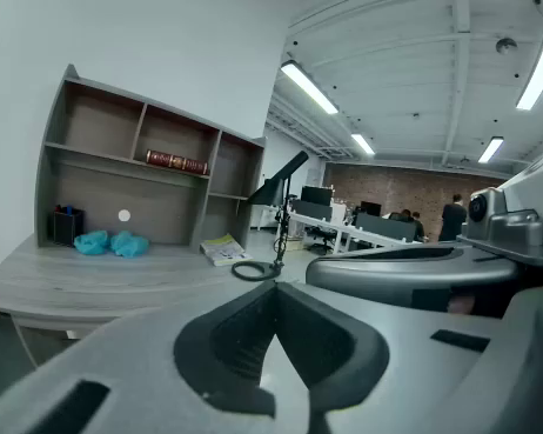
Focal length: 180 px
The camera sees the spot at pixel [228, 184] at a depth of 902 millimeters.
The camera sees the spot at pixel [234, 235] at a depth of 970 millimeters.
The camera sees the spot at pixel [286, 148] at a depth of 4150 millimeters.
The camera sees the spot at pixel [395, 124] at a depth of 2672 millimeters.
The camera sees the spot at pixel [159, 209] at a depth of 703 millimeters.
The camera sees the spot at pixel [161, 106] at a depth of 495 millimeters.
